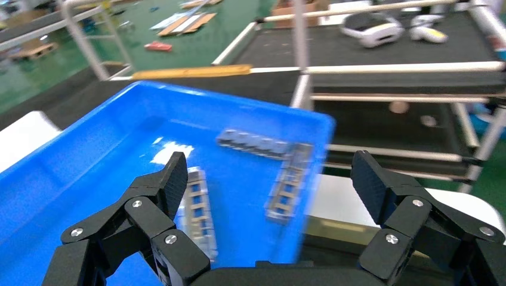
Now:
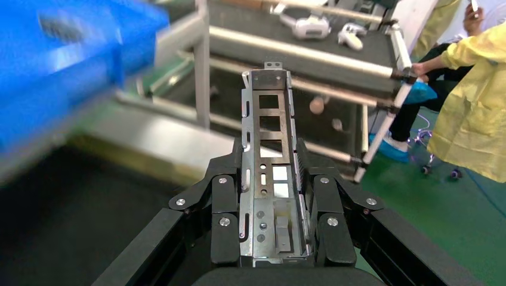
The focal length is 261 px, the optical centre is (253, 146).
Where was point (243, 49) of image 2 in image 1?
[325, 79]
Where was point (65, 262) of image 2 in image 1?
out of view
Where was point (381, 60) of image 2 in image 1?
[474, 46]
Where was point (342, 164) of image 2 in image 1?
[447, 164]
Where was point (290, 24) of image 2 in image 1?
[355, 35]
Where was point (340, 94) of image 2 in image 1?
[437, 98]
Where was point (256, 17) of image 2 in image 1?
[316, 36]
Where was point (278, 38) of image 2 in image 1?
[349, 54]
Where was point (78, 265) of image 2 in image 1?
out of view
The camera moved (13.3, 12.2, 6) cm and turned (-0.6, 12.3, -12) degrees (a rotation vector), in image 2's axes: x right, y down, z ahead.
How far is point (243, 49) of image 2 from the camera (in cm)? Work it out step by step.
Match in image 1: (325, 79)
Lens distortion: small
Without the rotation = (325, 79) rotated by (0.6, -12.3, 12) degrees = (280, 89)
Disparity in y = 89 − 49 = 40 px
Pixels from centre = 89 − 146 = -57 px
Depth = (focal length × move down − pixels from centre × move ahead) / disparity = (261 × 12.2 − (-57) × 6) / 40 = (3184.2 − (-342)) / 40 = 3526.2 / 40 = 88.2 cm
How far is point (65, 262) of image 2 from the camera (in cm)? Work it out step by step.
Match in image 1: out of view, so can't triangulate
Estimated depth ≈ 35.8 cm
